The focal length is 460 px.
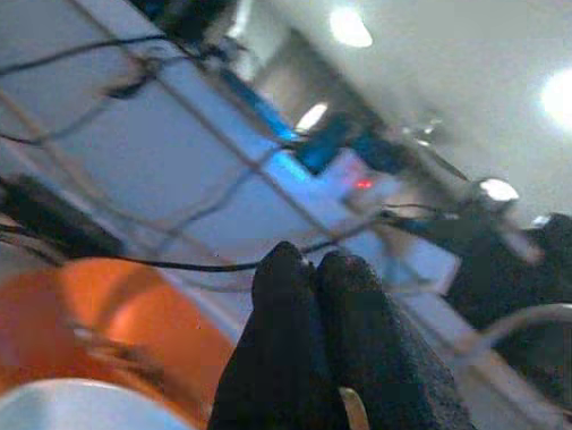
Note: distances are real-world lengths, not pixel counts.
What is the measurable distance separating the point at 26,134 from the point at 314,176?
336 millimetres

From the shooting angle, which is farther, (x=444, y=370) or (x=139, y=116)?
(x=139, y=116)

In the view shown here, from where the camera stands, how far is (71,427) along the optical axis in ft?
0.73

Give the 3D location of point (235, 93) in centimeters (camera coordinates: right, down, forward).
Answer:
(-5.5, -12.8, 49.4)

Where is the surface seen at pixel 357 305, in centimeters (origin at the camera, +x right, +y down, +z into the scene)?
(1.1, 1.5, 7.3)

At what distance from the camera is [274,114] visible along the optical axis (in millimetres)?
497

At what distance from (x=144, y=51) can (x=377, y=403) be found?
19.59 inches

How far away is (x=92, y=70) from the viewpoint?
1.607 feet

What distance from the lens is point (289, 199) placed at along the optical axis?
547 mm

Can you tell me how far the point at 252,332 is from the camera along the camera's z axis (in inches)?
2.81

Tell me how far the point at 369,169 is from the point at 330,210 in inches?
3.49

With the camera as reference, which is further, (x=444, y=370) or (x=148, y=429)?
(x=148, y=429)

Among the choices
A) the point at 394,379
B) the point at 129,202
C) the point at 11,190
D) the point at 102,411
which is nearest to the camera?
the point at 394,379

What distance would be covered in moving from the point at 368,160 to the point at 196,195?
229mm

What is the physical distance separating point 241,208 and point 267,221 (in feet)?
0.12

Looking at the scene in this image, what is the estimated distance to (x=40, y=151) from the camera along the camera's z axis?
497 mm

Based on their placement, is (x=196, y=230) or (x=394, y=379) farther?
(x=196, y=230)

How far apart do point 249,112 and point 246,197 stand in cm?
9.7

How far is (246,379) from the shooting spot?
0.206 ft

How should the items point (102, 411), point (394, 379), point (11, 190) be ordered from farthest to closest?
point (11, 190) > point (102, 411) > point (394, 379)

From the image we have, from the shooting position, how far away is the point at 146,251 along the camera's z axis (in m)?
0.53

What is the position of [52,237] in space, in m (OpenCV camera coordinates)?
(-0.233, 0.023, 0.451)

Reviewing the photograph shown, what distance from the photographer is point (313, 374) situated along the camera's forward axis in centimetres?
5.9
